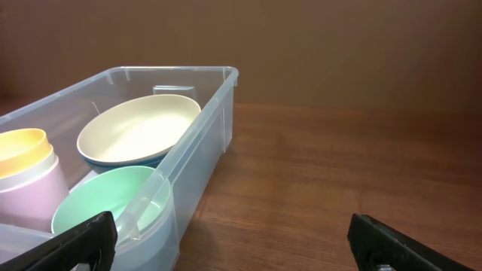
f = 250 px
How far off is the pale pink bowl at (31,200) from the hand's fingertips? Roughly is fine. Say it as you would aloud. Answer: Twenty-eight centimetres.
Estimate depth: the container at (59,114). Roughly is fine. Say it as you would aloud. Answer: Thirty-eight centimetres.
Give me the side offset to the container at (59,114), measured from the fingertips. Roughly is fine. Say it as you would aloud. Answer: Left twenty-eight centimetres.
